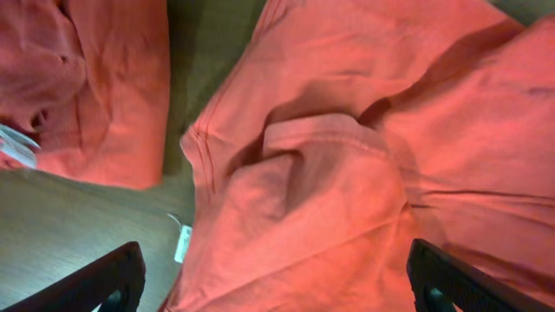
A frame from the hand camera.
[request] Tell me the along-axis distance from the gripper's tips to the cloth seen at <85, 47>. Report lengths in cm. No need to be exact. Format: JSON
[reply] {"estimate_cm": 16}
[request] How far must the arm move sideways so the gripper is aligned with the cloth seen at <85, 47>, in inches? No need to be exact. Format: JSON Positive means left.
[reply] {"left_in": 6}
